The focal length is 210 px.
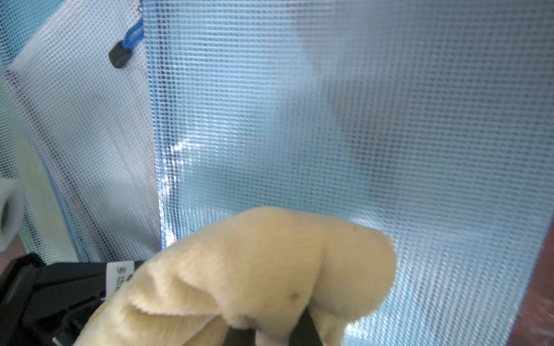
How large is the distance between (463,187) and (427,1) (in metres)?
0.091

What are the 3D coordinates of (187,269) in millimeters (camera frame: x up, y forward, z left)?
(-32, 73, 32)

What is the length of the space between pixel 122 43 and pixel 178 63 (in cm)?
5.3

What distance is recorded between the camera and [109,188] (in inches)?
7.24

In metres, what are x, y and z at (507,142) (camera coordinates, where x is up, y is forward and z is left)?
(0.014, 0.108, -0.115)

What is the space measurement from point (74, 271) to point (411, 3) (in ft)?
0.855

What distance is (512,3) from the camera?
98 millimetres

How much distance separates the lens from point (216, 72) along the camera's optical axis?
13.5 cm

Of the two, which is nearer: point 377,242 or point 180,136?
point 377,242

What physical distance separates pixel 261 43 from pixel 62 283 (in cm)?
19.8

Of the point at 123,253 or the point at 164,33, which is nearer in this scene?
the point at 164,33

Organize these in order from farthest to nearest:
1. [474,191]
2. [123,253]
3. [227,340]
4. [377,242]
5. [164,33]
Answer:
[123,253] → [164,33] → [474,191] → [377,242] → [227,340]

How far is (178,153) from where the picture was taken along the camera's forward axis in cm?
15.6

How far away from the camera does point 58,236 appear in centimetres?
21.7

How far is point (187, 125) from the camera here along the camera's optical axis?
0.490 feet

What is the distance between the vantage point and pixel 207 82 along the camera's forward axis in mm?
139

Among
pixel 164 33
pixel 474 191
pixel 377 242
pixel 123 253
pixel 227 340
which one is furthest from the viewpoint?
pixel 123 253

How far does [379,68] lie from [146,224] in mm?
205

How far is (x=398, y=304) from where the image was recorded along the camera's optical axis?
137 millimetres

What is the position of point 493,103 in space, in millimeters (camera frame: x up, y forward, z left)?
(32, 106, -107)

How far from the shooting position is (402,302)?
0.136 m

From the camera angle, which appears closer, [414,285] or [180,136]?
[414,285]

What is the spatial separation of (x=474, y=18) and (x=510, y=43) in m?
0.020
